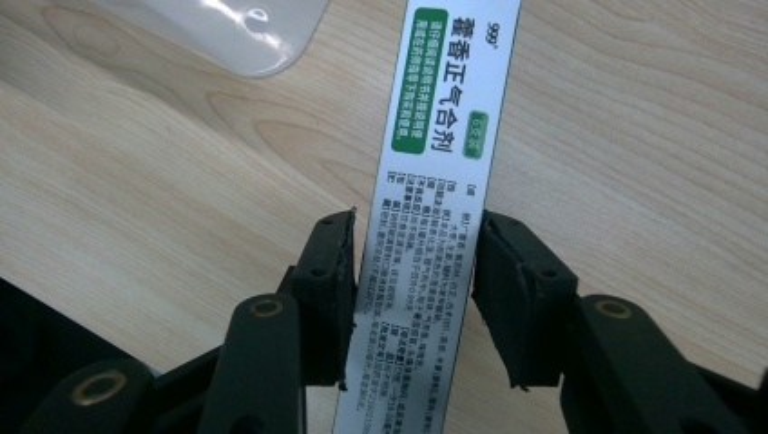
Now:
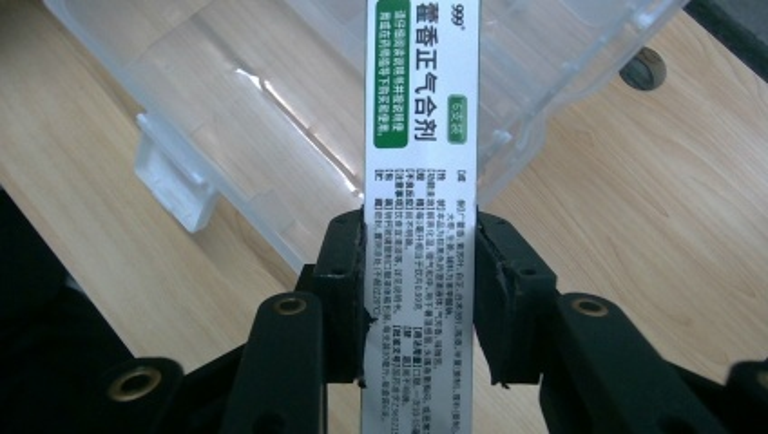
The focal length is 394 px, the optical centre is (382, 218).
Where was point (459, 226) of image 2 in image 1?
moved
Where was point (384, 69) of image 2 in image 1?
moved
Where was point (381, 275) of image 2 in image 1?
moved
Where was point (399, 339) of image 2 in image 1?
moved
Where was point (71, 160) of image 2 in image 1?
out of view
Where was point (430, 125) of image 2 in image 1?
moved
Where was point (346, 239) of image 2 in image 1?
on the gripper
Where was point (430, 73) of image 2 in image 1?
moved
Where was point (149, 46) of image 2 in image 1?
out of view
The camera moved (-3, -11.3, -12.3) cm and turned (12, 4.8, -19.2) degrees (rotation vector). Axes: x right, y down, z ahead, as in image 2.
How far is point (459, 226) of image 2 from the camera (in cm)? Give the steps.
Same point in image 1: it moved, so can't triangulate
Depth ≈ 9.7 cm
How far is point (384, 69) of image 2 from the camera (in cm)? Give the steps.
Same point in image 1: it moved, so can't triangulate
Depth ≈ 9.9 cm
